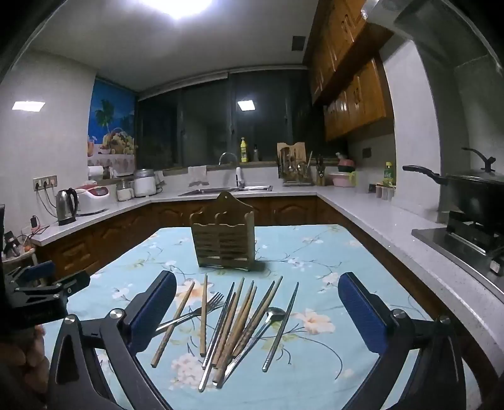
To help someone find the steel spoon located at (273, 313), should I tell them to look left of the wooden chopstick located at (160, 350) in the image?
no
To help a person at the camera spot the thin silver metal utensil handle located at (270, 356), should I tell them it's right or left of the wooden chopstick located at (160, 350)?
right
